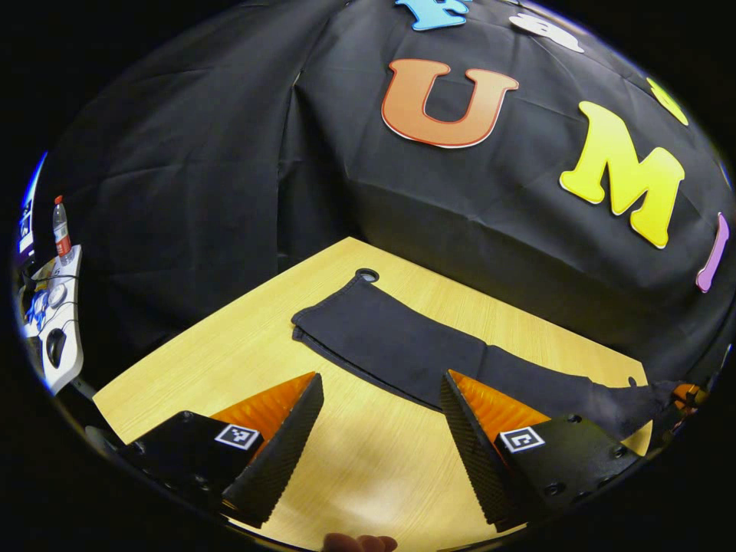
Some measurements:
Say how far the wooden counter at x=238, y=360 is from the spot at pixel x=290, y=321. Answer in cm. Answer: 11.9
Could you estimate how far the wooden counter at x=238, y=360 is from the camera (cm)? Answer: 29.6
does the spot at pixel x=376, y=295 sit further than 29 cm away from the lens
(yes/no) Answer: yes
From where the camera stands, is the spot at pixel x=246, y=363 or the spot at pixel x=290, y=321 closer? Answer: spot at pixel x=246, y=363
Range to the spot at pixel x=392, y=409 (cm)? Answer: 28.0
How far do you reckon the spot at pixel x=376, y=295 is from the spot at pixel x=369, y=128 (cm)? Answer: 45.5
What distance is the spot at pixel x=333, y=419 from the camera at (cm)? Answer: 25.4
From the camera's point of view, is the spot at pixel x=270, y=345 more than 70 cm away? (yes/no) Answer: no
